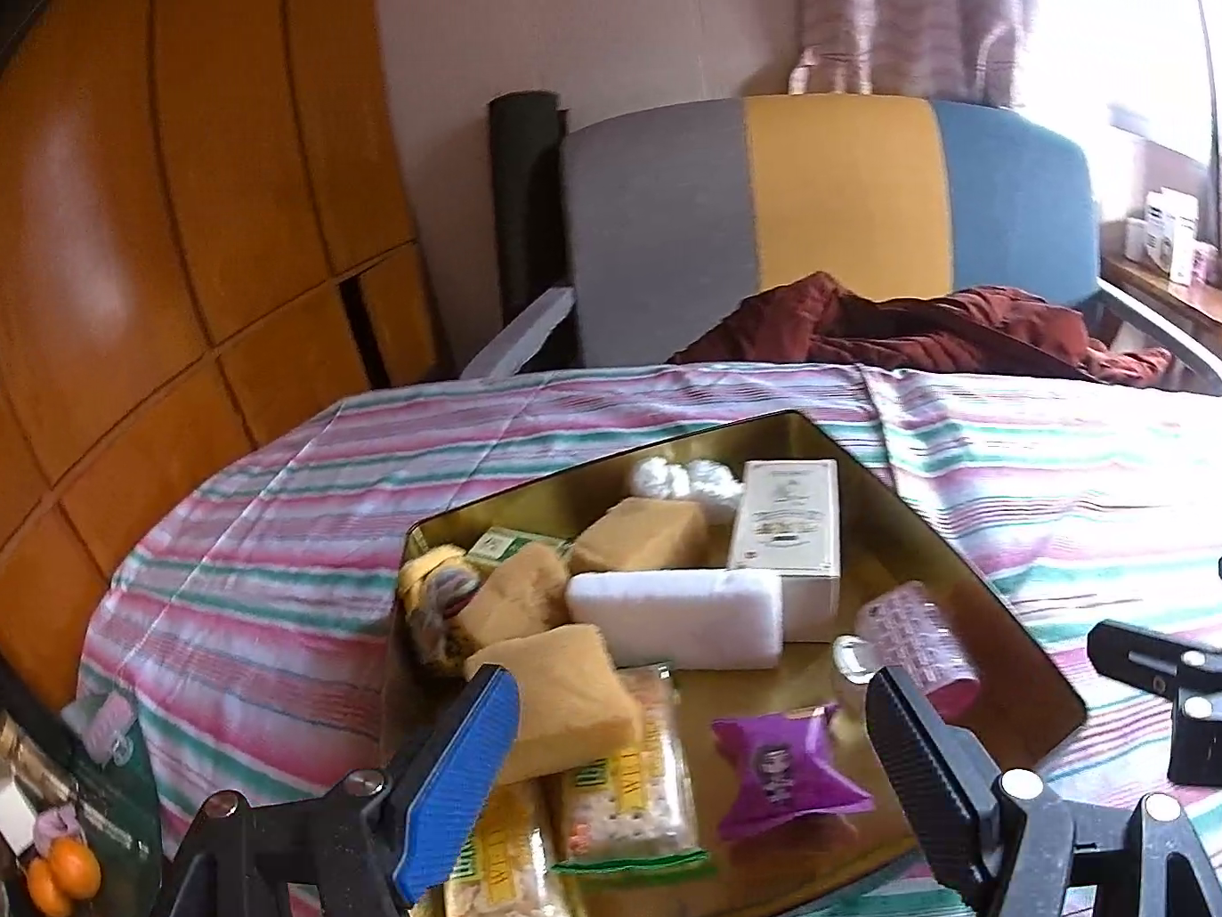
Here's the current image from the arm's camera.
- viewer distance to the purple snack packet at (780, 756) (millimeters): 188
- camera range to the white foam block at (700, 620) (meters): 0.242
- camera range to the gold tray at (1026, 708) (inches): 7.8
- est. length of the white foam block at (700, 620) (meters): 0.096
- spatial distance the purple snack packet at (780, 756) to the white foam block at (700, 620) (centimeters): 7.4
